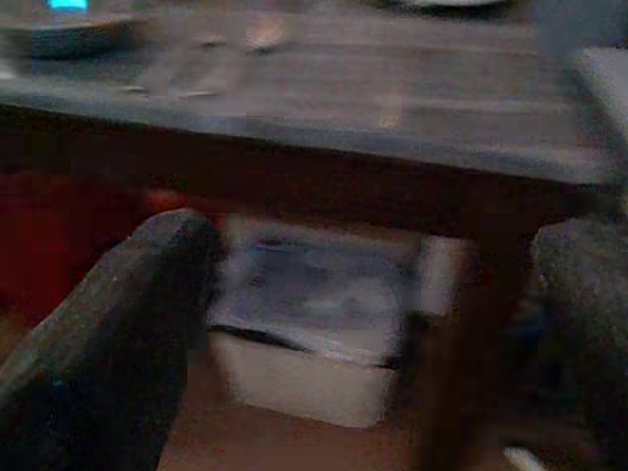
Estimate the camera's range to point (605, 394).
73 millimeters

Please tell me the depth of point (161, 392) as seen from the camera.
75 millimeters

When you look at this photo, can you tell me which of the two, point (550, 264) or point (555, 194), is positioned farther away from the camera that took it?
Point (555, 194)

